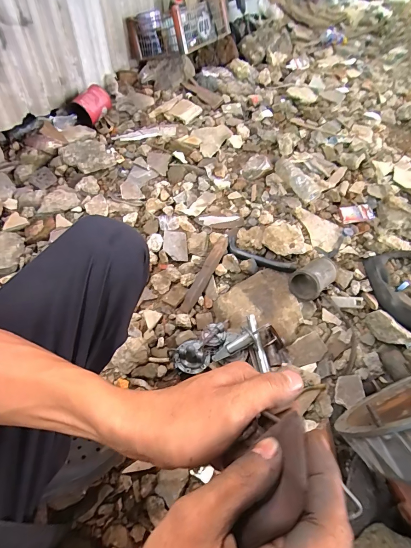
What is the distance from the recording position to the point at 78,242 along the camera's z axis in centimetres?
35.2

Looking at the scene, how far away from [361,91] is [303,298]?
3.200 ft

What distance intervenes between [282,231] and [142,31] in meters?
0.800

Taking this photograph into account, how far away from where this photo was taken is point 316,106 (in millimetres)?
1130

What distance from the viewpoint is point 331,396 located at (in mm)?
667

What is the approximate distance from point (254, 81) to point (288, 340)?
1.023 metres

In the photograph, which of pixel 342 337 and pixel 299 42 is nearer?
pixel 342 337

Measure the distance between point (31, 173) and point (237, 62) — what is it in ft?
2.812

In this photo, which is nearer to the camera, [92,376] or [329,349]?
[92,376]

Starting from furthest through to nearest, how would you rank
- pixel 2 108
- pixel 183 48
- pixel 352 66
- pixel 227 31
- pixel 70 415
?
pixel 352 66
pixel 227 31
pixel 183 48
pixel 2 108
pixel 70 415

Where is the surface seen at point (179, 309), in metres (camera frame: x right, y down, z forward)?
(-0.066, 0.088, 0.755)

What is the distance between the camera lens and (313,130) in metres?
1.079

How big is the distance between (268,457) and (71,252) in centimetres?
29.1

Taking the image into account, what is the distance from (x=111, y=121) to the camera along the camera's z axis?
1.042m

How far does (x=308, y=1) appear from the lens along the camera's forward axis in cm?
154.3

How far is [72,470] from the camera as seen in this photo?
0.502 meters

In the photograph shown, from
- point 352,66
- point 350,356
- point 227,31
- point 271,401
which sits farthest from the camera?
point 352,66

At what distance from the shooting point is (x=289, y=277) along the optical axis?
2.532ft

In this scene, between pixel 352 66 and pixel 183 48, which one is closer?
pixel 183 48

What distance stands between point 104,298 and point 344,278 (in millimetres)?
672

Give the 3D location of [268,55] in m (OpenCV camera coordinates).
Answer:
(0.256, -0.884, 1.228)

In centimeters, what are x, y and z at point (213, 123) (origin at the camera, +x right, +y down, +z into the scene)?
(2.8, -52.3, 105.6)

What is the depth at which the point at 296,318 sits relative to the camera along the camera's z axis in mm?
742
